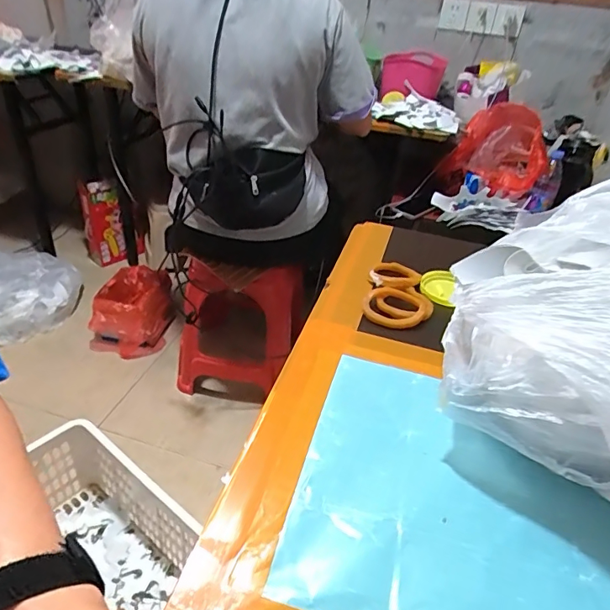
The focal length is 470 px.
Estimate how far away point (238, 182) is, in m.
0.972
